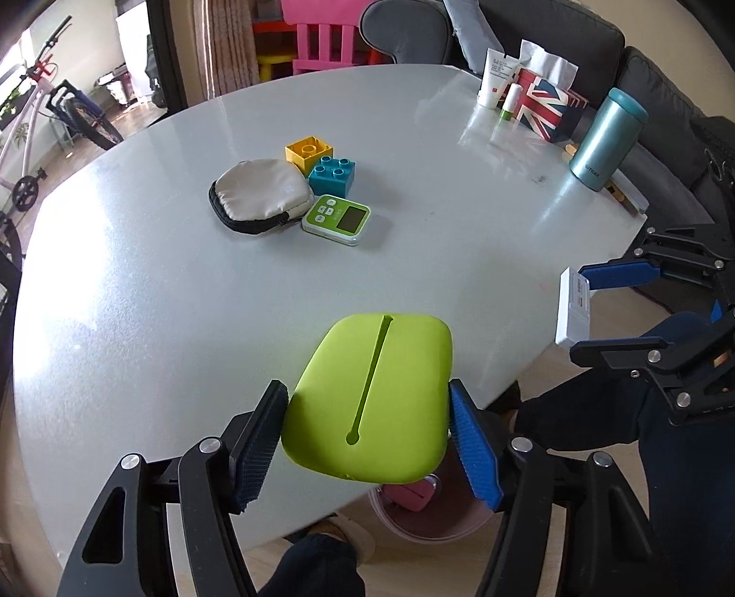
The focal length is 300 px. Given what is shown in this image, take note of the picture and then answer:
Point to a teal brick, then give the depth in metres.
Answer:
[332, 174], 0.222 metres

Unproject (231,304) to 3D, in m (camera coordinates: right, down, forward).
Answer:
(-0.091, 0.003, 0.183)

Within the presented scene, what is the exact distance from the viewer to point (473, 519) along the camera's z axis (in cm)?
32.3

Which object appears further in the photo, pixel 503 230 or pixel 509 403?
pixel 509 403

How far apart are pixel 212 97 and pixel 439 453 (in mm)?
1464

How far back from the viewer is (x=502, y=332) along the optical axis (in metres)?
0.191

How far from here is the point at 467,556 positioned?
426mm

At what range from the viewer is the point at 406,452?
0.097 m

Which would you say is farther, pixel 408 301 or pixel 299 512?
pixel 408 301

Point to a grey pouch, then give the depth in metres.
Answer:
[258,195], 0.209 metres

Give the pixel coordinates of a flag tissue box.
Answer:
(547, 107)

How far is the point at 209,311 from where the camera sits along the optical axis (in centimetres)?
17.9

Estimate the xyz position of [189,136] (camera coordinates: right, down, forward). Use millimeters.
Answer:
(-228, -214, 288)

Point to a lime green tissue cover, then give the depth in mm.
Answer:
(372, 396), 112 mm

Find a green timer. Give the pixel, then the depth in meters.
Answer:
(337, 219), 0.216 meters

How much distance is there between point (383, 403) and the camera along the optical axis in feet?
0.362

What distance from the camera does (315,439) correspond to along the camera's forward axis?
10.1cm

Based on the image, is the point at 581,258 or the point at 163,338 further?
the point at 581,258

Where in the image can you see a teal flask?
(604, 138)

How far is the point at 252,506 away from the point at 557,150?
57.0 cm

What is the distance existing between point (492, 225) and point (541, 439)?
0.374 m

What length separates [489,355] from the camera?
0.182 metres

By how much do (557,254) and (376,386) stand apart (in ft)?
0.756
